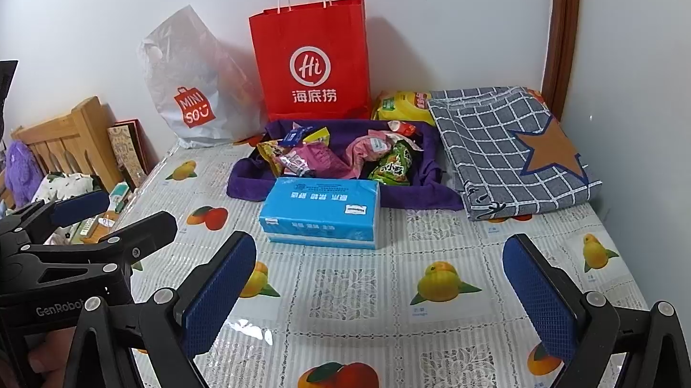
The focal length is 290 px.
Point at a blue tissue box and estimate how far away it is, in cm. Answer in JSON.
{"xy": [308, 212], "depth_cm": 36.1}
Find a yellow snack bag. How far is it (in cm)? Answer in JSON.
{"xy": [404, 104], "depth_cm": 63.3}
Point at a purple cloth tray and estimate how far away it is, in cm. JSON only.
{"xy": [250, 182], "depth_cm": 44.7}
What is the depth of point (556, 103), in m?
0.665
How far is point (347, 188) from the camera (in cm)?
39.2
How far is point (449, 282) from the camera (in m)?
0.330
